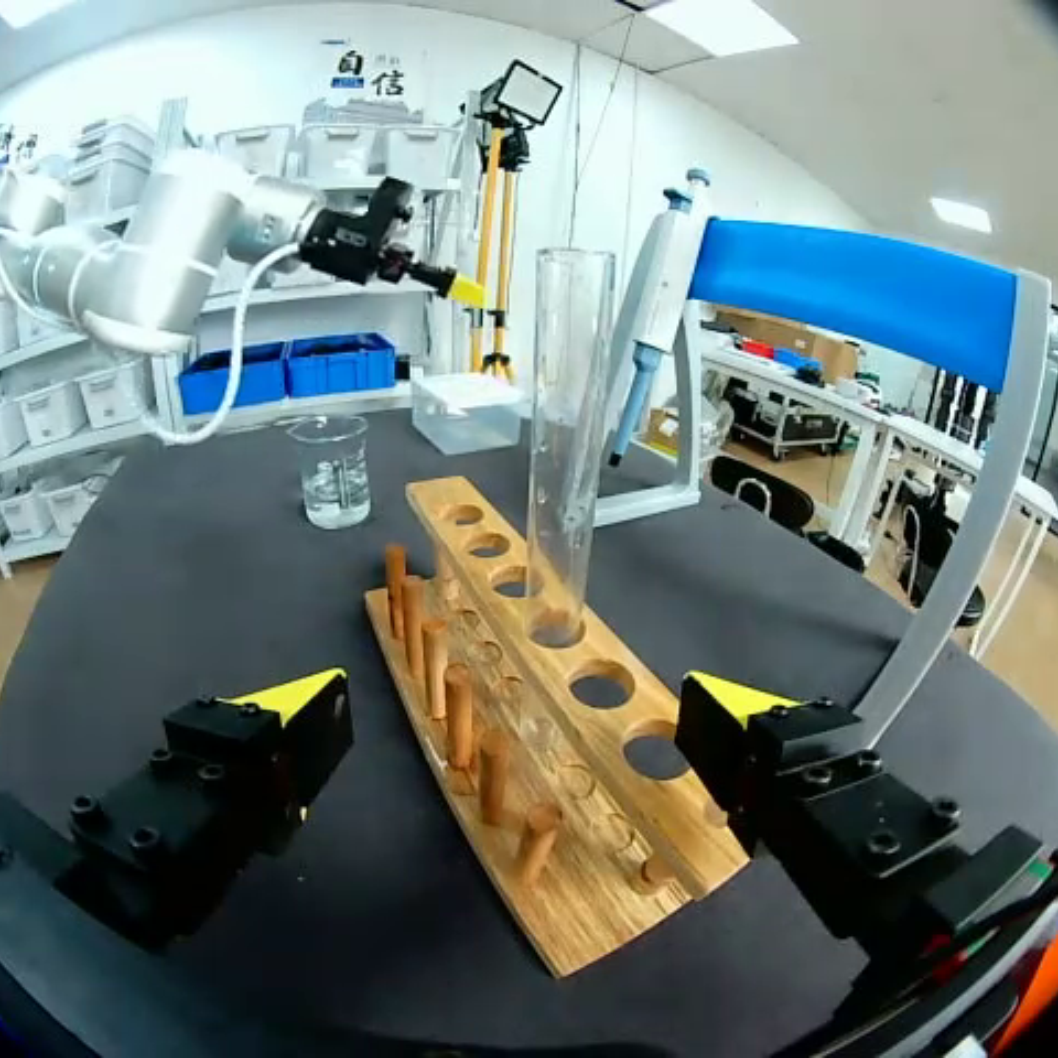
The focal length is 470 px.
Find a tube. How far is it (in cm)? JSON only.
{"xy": [576, 281], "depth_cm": 10.4}
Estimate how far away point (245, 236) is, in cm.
32.5
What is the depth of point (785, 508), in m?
1.024
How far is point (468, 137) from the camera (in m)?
1.409
